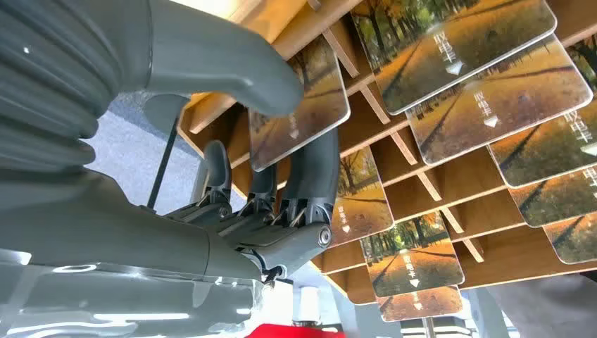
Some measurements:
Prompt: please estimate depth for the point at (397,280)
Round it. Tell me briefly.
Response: Around 0.22 m.

